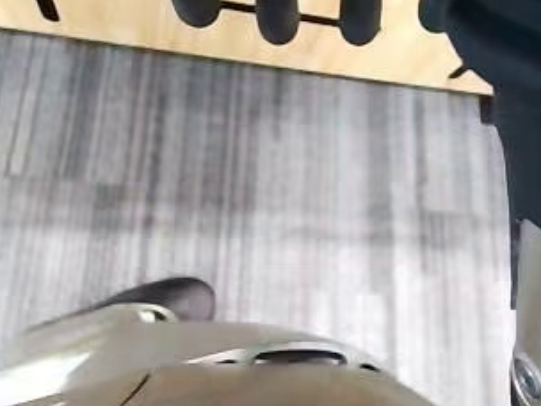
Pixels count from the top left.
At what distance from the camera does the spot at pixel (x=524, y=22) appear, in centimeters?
The spot at pixel (x=524, y=22) sits about 6.6 centimeters away.
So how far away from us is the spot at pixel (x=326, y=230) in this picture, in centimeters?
70.1 centimeters from the camera.
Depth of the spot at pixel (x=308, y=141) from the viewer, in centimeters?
Looks like 72.5 centimeters.
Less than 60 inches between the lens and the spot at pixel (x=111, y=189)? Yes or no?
Yes
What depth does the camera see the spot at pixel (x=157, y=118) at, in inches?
Depth: 27.5 inches.
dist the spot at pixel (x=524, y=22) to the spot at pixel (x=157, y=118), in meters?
Looks like 0.660 meters.
